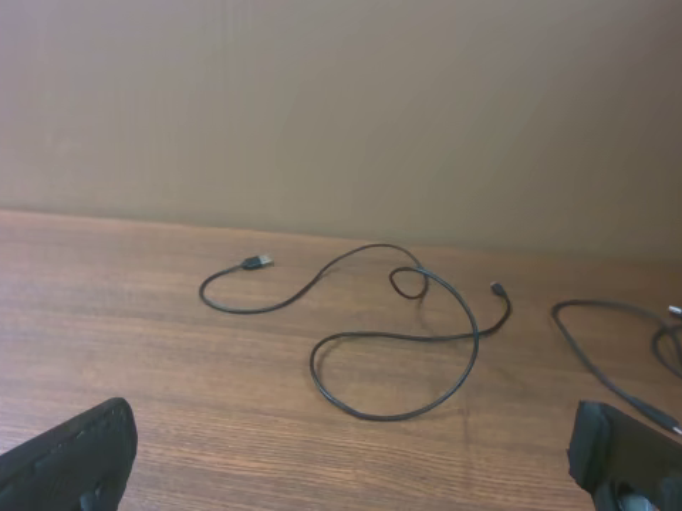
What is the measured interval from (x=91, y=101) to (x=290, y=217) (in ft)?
0.979

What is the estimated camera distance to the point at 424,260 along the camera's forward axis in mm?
588

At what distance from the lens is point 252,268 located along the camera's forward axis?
549 millimetres

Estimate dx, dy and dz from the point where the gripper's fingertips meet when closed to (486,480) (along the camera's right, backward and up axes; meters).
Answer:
(0.091, -0.200, -0.112)

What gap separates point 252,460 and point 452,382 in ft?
0.558

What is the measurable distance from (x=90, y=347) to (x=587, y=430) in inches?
16.42

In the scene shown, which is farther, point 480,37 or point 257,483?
point 480,37

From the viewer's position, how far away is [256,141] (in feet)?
2.001

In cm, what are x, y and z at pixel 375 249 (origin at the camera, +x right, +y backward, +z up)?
(4.7, -61.2, 0.9)

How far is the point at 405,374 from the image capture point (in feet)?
1.272

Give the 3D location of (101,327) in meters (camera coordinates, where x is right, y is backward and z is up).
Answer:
(-0.221, -0.434, -0.066)

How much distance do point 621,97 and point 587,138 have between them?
0.058m

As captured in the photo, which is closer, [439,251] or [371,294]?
[371,294]

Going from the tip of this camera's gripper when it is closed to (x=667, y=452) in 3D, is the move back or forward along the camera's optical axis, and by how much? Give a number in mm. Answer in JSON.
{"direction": "back", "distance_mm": 26}

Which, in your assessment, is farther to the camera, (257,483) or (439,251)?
(439,251)

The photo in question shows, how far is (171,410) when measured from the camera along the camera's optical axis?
34.3cm

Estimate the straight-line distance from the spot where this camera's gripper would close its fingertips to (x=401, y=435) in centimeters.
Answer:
25.4

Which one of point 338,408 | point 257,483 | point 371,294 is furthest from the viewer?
point 371,294

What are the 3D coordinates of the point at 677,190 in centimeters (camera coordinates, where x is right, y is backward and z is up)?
(43.5, -57.2, 8.4)

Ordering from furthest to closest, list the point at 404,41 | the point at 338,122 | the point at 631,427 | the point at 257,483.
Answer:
the point at 338,122 > the point at 404,41 > the point at 257,483 > the point at 631,427

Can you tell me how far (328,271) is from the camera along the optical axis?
54.9 centimetres

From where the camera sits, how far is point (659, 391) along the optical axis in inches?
14.78

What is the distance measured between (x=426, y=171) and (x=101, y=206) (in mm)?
467

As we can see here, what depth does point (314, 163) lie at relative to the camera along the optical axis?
24.19 inches

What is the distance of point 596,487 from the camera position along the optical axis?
8.6 cm

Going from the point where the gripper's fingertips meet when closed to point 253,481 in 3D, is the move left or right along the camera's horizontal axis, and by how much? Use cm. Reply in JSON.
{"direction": "left", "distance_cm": 5.8}

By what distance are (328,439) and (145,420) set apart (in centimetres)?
13.2
